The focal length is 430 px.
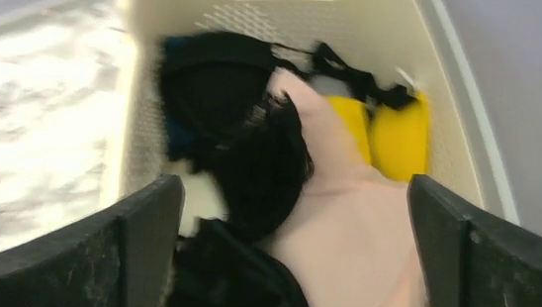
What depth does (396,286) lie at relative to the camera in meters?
0.34

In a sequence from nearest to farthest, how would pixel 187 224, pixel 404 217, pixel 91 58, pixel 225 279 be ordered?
pixel 225 279 → pixel 404 217 → pixel 187 224 → pixel 91 58

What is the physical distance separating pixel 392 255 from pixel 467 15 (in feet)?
0.71

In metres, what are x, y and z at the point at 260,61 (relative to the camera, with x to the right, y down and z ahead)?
(-0.009, -0.091, 0.427)

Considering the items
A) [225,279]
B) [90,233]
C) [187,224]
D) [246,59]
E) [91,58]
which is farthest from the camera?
[91,58]

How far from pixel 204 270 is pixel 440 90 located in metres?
0.25

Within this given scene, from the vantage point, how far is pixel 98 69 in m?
0.55

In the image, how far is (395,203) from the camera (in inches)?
14.89

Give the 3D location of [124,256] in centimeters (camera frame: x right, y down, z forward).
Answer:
(-3.5, 2.5, 10.8)

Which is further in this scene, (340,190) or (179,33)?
(179,33)

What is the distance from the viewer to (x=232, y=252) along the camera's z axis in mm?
346

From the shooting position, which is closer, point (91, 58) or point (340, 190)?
point (340, 190)

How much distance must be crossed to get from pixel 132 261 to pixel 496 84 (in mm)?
356

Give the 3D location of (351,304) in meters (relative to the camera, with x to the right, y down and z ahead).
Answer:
(0.065, 0.121, 0.345)

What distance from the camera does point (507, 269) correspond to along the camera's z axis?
0.242 feet

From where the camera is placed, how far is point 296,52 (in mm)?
464

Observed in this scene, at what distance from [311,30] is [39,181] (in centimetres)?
33.0

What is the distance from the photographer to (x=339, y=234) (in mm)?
377

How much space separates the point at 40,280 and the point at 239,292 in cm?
27.6

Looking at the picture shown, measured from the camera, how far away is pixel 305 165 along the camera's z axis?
382 mm

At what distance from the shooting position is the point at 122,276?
108 mm

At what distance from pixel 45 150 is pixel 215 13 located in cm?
24.2

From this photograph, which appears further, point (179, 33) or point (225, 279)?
point (179, 33)
